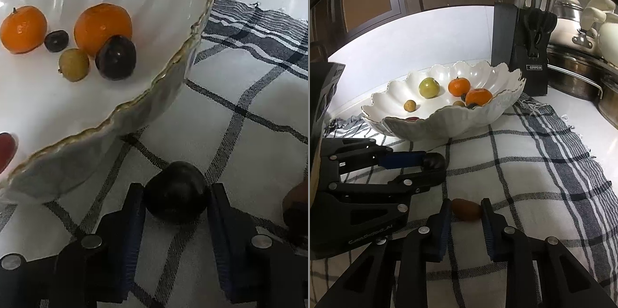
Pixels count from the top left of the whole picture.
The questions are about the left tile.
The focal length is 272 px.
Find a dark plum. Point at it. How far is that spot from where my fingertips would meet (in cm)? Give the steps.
Where the fingertips would meet: at (175, 192), depth ≈ 13.1 cm
Dark plum: at (176, 190), depth ≈ 11.1 cm
Ahead = object depth - fingertip depth = 11.1 - 13.1 = -2.0 cm
Right of the fingertips ≈ 0.1 cm
Down from the fingertips ≈ -0.6 cm
Distance = sqrt(ahead^2 + right^2 + down^2) = sqrt((-2.0)^2 + 0.1^2 + (-0.6)^2) = 2.1 cm
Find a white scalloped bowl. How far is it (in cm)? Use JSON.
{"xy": [108, 126], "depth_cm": 8.8}
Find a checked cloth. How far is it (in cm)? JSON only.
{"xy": [267, 109], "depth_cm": 16.9}
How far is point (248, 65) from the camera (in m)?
0.20
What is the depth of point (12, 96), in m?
0.18
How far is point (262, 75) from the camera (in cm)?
19.0
